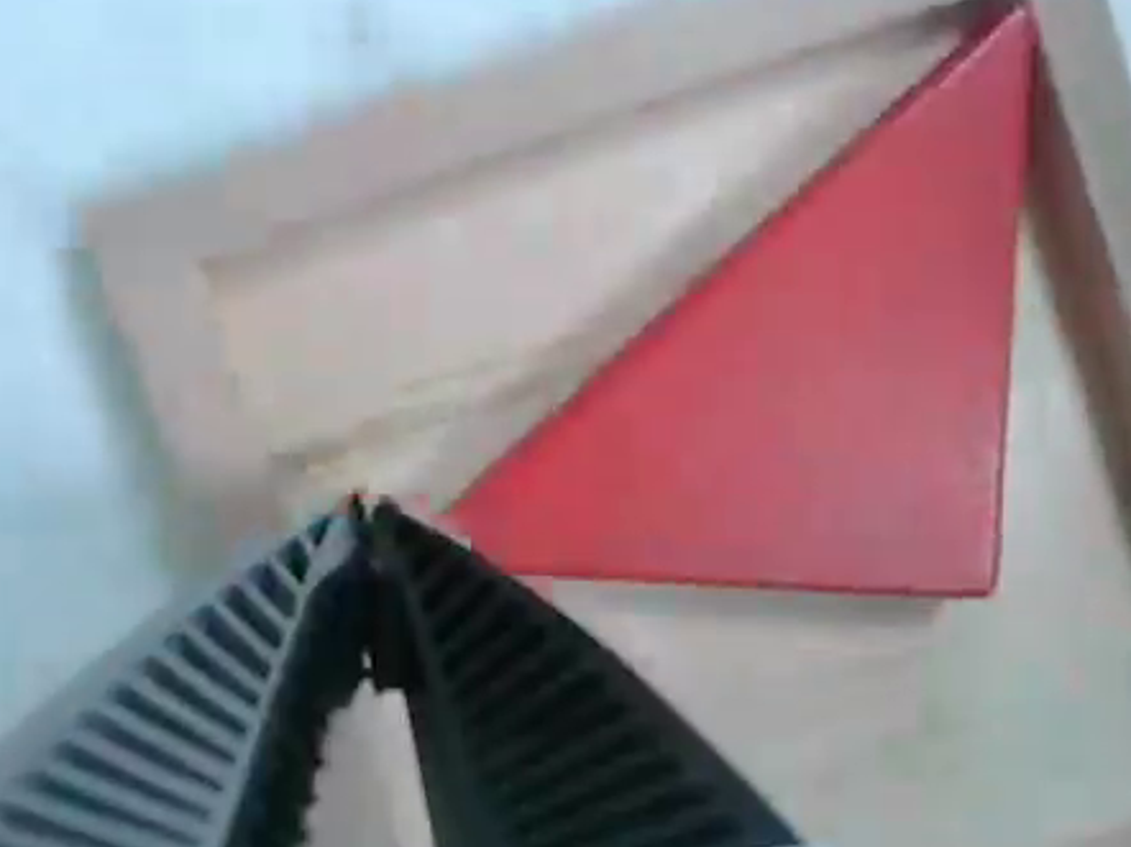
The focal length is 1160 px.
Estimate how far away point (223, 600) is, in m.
0.11
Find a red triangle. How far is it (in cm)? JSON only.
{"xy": [797, 431], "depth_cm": 12.5}
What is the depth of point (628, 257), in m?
0.12
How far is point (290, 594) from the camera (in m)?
0.11
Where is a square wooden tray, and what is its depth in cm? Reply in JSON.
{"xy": [359, 305], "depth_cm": 11.8}
